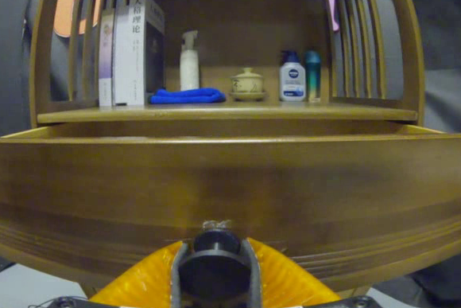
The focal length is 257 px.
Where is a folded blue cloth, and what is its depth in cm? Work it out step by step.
Location: (187, 96)
Endpoints: (152, 96), (224, 95)
Size in pixels = √((224 − 152)² + (96 − 95)²) = 72 px
Actual size ≈ 13.9 cm
Distance from the camera = focal length × actual size ÷ size in pixels = 257 × 13.9 ÷ 72 = 49.6 cm
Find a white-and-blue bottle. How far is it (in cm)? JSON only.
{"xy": [292, 76], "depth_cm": 55.7}
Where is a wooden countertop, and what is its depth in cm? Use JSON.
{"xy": [379, 111], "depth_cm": 27.6}
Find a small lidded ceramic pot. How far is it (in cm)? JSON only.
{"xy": [248, 83], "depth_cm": 52.9}
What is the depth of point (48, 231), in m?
0.139
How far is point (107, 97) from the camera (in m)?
0.467
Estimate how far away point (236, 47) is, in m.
0.587
